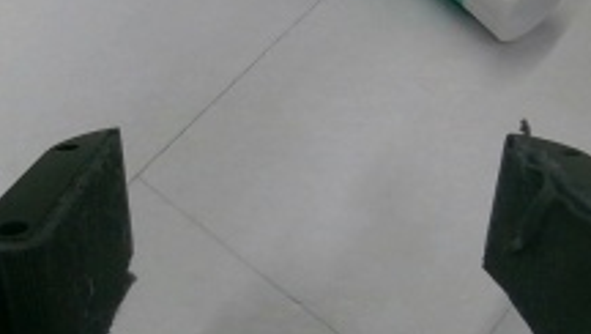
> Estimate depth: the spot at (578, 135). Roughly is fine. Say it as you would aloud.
Sixteen centimetres.
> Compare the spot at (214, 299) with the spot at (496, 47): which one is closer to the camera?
The spot at (214, 299).
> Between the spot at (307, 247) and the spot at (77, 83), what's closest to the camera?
The spot at (307, 247).
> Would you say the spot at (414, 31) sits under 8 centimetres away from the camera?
No.
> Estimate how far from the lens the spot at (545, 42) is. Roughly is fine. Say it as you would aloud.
Seventeen centimetres.
